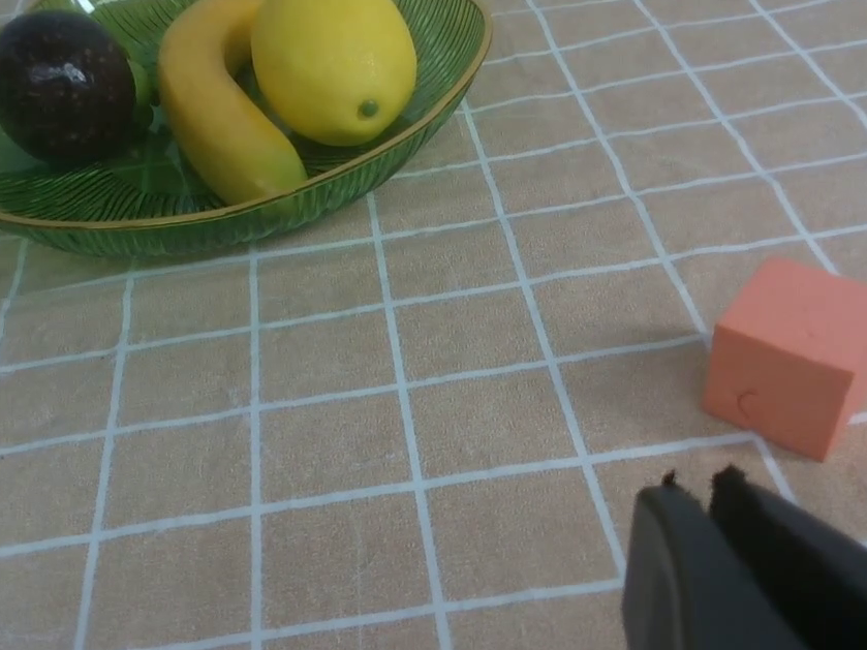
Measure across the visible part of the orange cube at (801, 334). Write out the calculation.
Physical span ~ 4.8 cm
Endpoints: (762, 435), (827, 272)
Span in the image = sqrt((827 - 762)**2 + (435 - 272)**2) = 175 px
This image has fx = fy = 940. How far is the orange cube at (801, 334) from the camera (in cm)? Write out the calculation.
Distance = focal length * physical span / span in the image = 940 * 4.8 / 175 = 25.8 cm
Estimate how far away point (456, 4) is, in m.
0.411
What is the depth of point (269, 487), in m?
0.281
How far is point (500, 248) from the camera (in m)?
0.343
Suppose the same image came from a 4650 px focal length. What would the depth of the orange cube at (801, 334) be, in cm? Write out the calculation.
Distance = focal length * physical span / span in the image = 4650 * 4.8 / 175 = 127.5 cm
